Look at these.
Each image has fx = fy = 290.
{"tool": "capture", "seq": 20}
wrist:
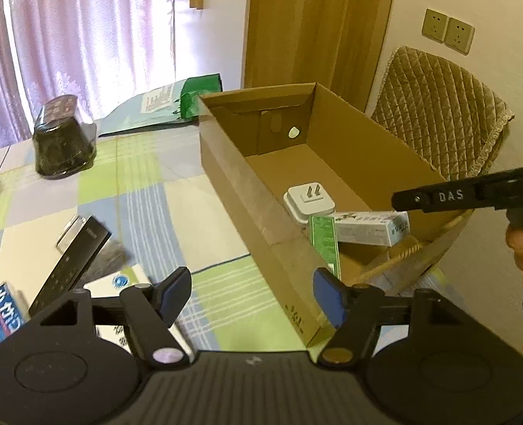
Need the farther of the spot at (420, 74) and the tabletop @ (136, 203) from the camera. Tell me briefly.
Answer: Looks like the spot at (420, 74).
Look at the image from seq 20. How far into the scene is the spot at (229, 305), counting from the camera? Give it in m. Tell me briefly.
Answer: Looks like 0.309 metres.
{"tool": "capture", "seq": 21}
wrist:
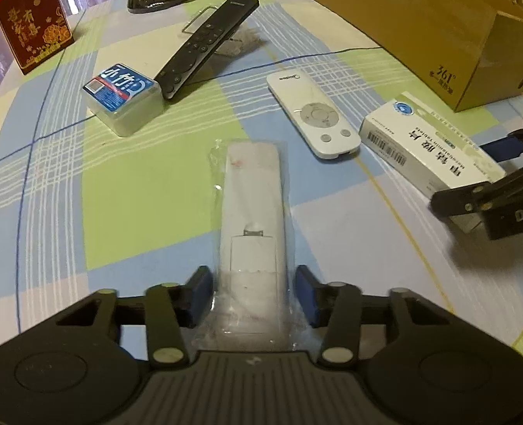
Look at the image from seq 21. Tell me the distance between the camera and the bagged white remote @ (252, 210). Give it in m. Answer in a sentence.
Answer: The bagged white remote @ (252, 210) sits about 0.163 metres away.
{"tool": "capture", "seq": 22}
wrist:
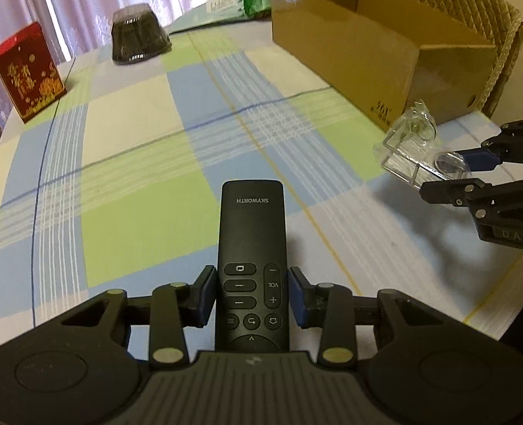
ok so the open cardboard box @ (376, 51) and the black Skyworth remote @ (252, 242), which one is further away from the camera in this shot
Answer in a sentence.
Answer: The open cardboard box is farther.
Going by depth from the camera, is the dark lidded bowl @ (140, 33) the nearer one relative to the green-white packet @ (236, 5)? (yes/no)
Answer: Yes.
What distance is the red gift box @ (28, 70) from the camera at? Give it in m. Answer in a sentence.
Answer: Its depth is about 0.335 metres.
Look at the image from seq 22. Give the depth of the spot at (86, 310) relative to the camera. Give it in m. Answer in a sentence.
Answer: The spot at (86, 310) sits about 0.078 metres away.
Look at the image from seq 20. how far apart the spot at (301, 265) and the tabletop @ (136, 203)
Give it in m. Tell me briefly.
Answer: 0.281 metres
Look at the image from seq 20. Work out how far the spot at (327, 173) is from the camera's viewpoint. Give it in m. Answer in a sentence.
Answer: I'd say 0.487 metres.
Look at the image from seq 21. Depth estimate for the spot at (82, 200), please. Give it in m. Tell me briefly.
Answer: Maybe 0.199 metres.
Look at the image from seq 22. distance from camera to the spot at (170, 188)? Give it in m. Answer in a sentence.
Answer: That's 0.292 metres.
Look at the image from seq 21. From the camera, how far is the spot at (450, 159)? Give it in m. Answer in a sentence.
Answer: The depth is 0.185 metres.
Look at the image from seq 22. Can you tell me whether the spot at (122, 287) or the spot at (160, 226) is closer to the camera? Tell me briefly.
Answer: The spot at (122, 287), by the look of it.
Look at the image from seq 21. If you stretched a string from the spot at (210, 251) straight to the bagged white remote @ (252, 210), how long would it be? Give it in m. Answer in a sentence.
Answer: It's about 0.040 metres.
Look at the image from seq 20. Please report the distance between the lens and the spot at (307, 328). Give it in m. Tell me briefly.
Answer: 0.260 metres, roughly.
